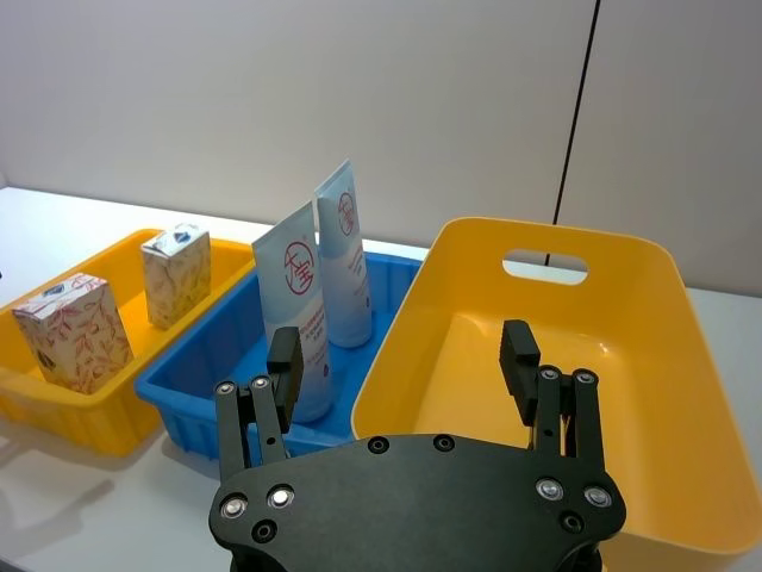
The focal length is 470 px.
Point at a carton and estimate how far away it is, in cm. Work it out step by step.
Pixel: (176, 274)
Endpoints: (145, 280), (210, 272)
Size in pixels = √((210 − 145)² + (280 − 272)²) = 65 px
True size ≈ 6.3 cm
Distance from the camera = focal length × true size / size in pixels = 470 × 6.3 / 65 = 45.6 cm
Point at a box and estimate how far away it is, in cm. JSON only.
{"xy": [75, 335], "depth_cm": 35.5}
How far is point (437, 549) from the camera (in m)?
0.10
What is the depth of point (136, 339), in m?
0.48
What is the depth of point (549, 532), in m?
0.10
